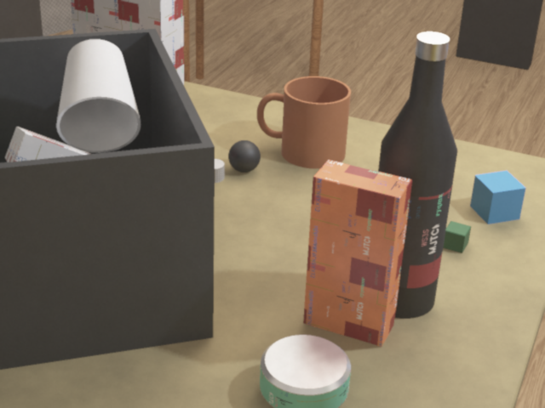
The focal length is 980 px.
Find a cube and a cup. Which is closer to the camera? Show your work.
Cube: pixel (497, 197), depth ≈ 118.9 cm
Cup: pixel (97, 116), depth ≈ 106.9 cm
Comparison: 106.9 < 118.9
Closer to the camera: cup
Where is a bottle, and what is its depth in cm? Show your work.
Position in the image: (430, 173)
Opposite edges: (378, 170), (452, 179)
Apparent span = sqrt((452 - 378)^2 + (179 - 170)^2) = 75 px
True span ≈ 7.4 cm
Depth = focal length * true span / apparent span = 980 * 7.4 / 75 = 96.7 cm
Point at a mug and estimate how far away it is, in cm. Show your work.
Position in the image: (311, 121)
Opposite edges: (257, 117), (347, 125)
Apparent span = sqrt((347 - 257)^2 + (125 - 117)^2) = 90 px
True span ≈ 12.4 cm
Depth = focal length * true span / apparent span = 980 * 12.4 / 90 = 135.0 cm
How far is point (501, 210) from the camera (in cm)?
120.2
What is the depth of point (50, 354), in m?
0.95
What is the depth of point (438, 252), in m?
1.01
